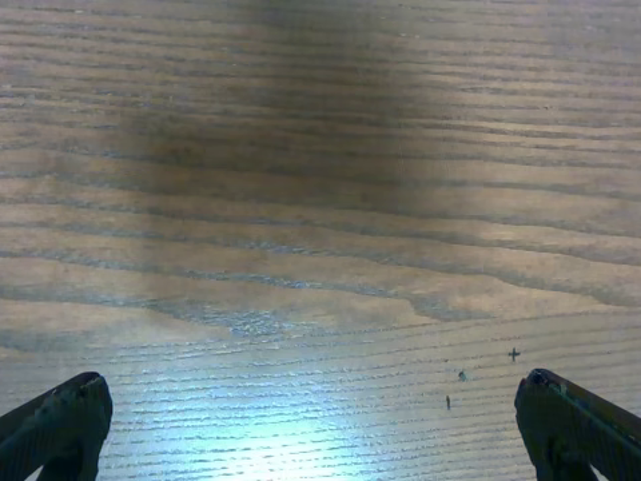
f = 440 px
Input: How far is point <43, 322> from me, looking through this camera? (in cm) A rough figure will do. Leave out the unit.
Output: 17
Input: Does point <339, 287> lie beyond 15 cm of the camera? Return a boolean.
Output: True
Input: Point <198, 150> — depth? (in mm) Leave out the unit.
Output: 184
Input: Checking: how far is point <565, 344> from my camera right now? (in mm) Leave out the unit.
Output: 206
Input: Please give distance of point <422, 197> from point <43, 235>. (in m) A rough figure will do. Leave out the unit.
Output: 0.16
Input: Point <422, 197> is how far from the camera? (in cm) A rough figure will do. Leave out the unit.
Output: 20
